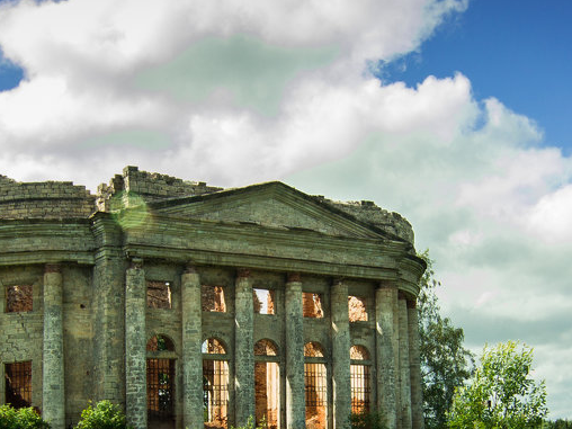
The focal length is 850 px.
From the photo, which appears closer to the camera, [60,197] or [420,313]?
[60,197]

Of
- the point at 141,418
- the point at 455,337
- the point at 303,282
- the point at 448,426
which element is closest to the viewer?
the point at 448,426

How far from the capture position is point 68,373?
90.2ft

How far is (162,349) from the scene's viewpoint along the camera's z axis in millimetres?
28602

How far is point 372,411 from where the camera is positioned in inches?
1240

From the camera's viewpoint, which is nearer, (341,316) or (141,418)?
(141,418)

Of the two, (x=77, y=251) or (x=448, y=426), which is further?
(x=77, y=251)

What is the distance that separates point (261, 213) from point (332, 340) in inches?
217

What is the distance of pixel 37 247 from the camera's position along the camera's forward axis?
90.4 feet

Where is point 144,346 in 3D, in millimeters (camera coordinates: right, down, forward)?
(-4505, 4220, 27038)

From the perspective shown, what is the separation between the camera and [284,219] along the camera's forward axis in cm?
3047

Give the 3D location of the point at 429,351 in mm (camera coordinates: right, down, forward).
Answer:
(7608, 7298, 44644)

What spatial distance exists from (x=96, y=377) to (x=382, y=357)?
10806 millimetres

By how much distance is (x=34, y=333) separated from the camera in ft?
91.5

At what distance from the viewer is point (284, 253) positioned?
3016 cm

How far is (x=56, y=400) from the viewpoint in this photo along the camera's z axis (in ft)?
87.4

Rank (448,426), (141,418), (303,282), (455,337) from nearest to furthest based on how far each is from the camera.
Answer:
(448,426)
(141,418)
(303,282)
(455,337)

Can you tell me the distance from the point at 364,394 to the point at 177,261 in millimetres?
9261

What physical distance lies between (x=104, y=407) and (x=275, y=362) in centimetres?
702

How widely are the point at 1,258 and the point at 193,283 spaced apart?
619 centimetres

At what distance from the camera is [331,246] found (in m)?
31.2

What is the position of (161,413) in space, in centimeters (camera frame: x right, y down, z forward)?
(-428, 686, 2893)

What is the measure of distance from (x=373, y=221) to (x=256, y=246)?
694 centimetres
